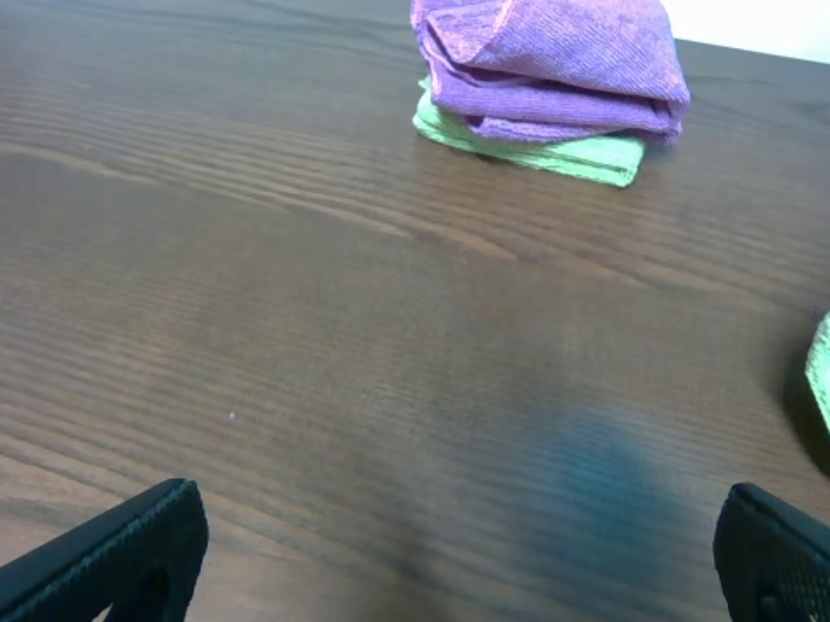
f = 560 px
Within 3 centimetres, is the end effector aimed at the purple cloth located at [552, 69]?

no

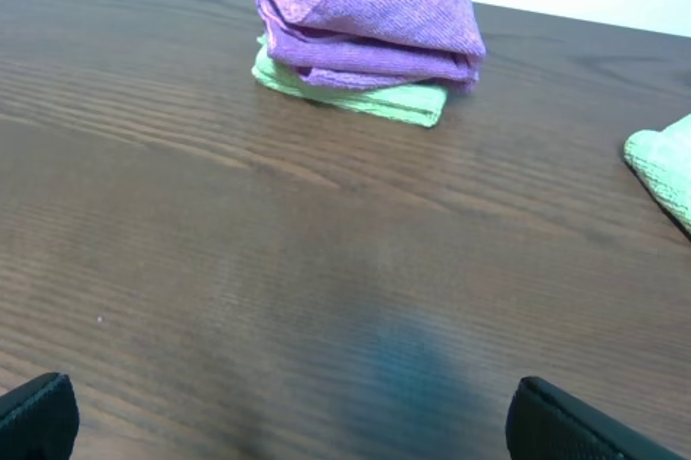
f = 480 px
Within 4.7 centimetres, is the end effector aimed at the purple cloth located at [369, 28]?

no

